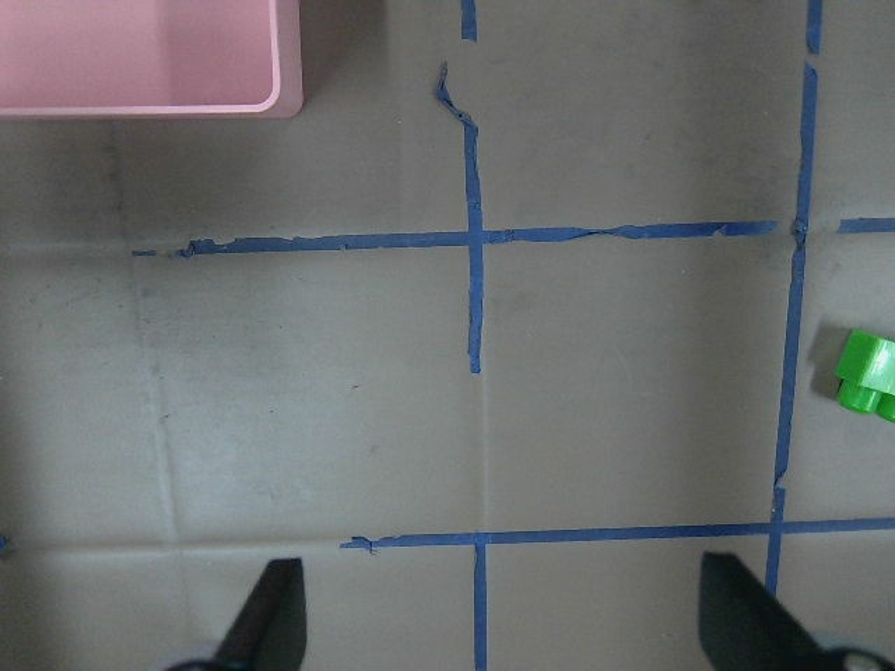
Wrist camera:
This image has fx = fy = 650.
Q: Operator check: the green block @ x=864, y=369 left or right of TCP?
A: right
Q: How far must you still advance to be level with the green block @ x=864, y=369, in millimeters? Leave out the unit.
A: 309
